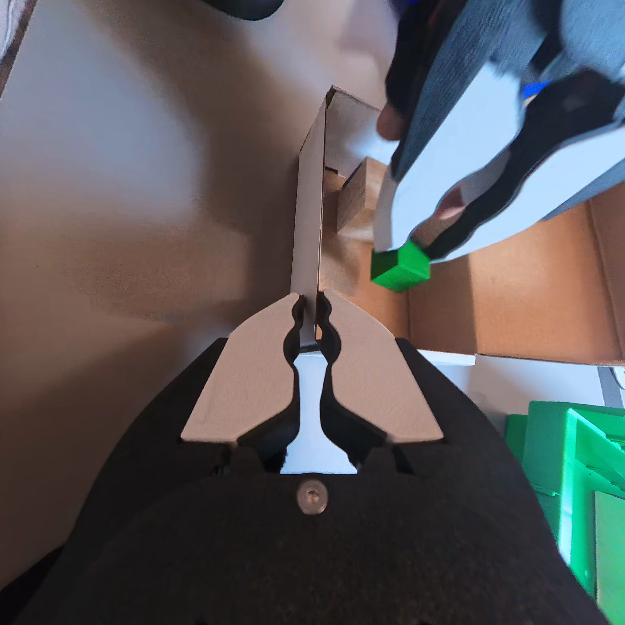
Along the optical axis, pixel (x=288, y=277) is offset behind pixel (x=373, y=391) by 10.4 cm.
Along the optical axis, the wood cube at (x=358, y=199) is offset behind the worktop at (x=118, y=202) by 2.8 cm.
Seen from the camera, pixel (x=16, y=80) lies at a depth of 13.7 cm.
